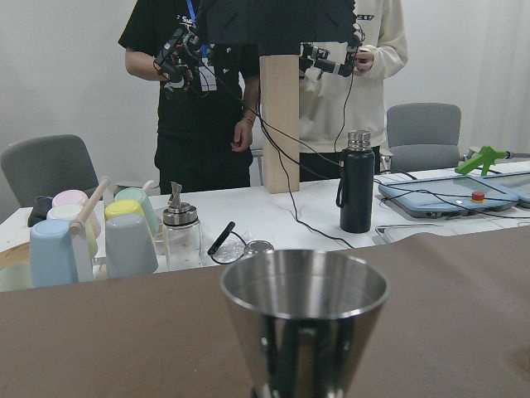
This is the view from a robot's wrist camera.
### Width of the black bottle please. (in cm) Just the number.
7.0

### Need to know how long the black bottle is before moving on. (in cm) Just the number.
22.8

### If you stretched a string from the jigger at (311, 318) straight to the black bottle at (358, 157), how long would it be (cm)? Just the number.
69.3

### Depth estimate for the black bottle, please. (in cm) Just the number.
82.3

